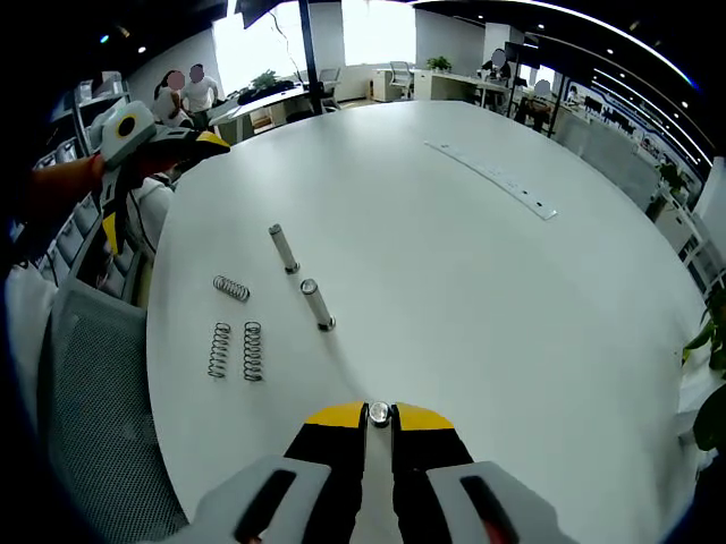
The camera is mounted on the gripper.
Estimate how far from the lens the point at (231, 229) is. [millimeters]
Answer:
299 mm or so.
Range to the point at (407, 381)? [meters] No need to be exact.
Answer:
It's roughly 0.18 m from the lens.
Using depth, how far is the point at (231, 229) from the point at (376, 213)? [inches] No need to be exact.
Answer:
Approximately 8 in.
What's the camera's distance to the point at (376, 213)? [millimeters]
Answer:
Close to 295 mm.
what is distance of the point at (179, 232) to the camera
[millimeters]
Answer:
Around 313 mm.
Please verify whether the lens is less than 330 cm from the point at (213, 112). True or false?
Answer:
True
